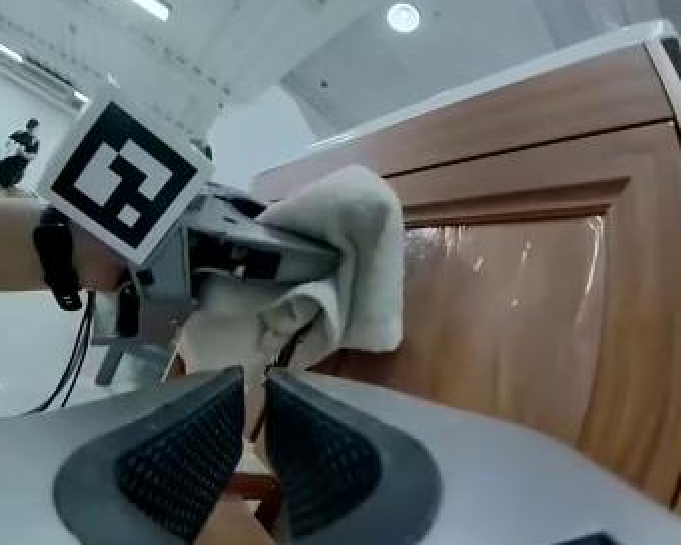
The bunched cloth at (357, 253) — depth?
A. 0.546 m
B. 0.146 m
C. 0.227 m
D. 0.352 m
C
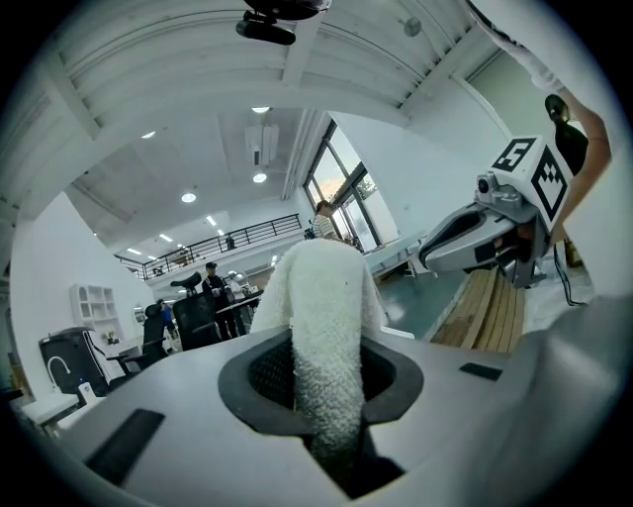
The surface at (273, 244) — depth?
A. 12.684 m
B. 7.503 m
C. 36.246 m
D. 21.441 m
B
